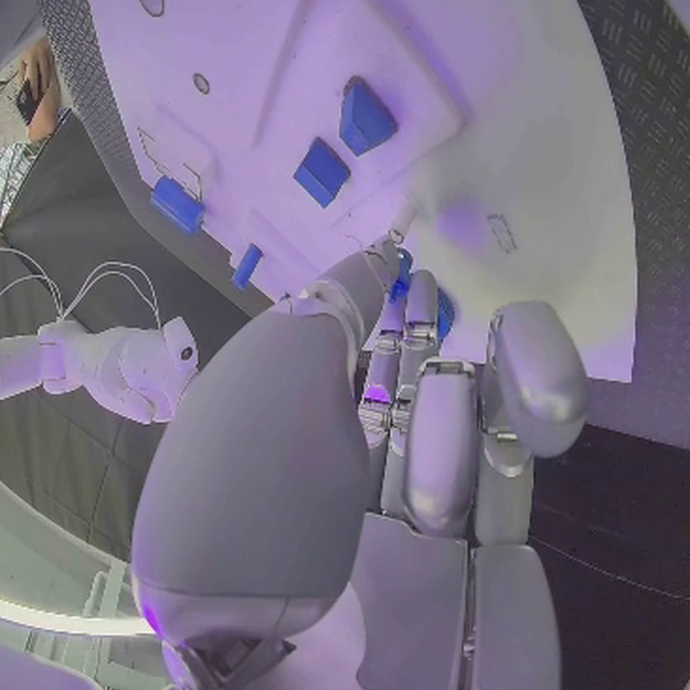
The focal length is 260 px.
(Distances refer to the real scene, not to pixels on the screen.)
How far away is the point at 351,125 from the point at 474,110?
46 mm

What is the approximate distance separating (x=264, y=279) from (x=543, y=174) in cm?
30.0

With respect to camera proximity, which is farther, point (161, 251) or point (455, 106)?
point (161, 251)

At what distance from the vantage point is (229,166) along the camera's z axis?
0.168 metres

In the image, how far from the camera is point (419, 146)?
9.2 cm

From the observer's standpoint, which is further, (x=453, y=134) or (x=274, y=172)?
(x=274, y=172)

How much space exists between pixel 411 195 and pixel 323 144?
4.9cm

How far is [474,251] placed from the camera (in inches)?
5.07

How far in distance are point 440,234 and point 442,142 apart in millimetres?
52

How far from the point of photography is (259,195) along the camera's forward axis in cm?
18.3

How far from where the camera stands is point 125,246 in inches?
31.31

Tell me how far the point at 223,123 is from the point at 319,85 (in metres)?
0.077

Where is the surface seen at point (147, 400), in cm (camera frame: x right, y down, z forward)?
(-26.6, 5.7, 28.1)

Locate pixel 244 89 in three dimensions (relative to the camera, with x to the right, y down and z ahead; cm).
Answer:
(-4.9, -10.4, 10.0)

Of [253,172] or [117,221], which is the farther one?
[117,221]

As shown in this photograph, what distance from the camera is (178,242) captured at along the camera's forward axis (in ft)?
1.545

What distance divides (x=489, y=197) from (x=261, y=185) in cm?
15.2

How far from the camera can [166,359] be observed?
278mm

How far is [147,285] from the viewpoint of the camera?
2.848 feet

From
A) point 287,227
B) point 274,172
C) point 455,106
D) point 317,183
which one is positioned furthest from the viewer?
point 287,227

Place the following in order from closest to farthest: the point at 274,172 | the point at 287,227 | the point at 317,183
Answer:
the point at 317,183, the point at 274,172, the point at 287,227

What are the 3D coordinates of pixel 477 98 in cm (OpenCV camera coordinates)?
(4.8, -7.1, 7.0)

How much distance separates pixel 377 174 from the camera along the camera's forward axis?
4.47 inches
